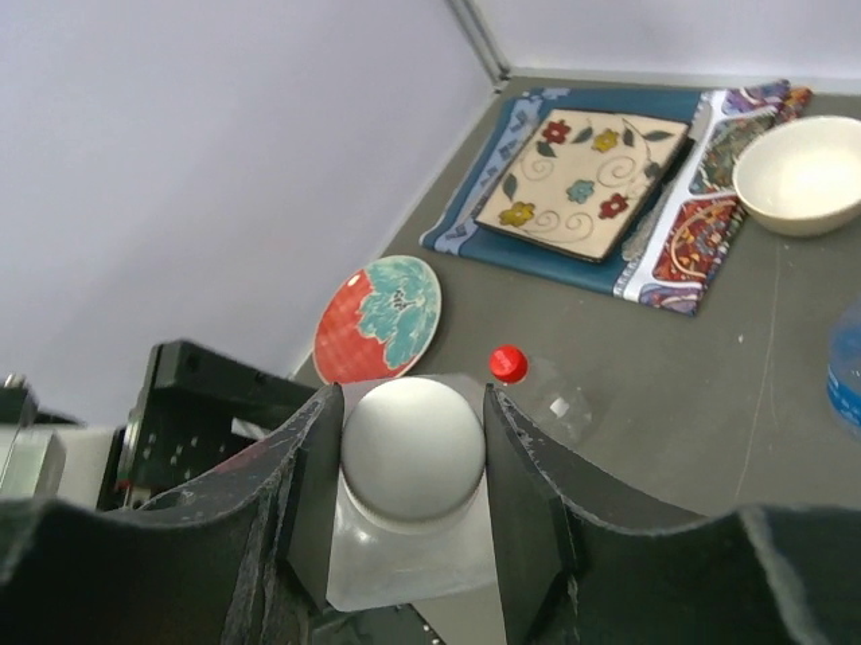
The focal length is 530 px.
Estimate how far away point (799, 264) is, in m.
0.498
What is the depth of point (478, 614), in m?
0.505
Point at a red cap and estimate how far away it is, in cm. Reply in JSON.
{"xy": [509, 363], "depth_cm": 42.9}
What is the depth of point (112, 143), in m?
0.615
